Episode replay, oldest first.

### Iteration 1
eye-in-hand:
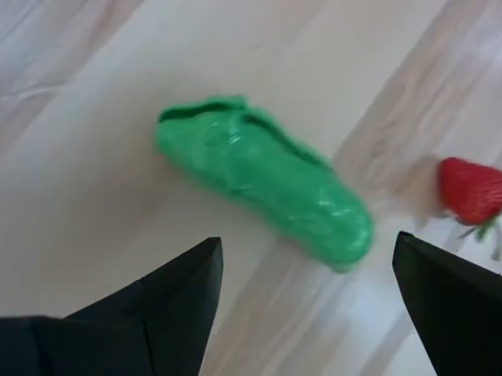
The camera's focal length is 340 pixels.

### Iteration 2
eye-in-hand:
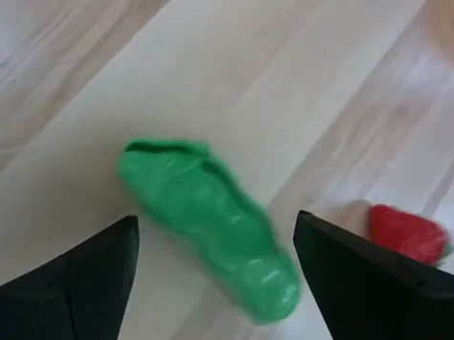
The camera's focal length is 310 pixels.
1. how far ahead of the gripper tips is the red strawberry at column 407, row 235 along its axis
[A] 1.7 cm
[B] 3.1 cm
B
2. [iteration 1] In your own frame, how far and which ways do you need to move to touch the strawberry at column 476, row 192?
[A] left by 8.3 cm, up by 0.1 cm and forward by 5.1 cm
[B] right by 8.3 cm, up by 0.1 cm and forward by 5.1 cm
B
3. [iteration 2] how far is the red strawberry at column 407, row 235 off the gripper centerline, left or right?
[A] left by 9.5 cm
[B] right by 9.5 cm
B
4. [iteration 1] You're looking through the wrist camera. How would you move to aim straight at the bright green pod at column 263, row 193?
Left by 1.4 cm and up by 1.7 cm.
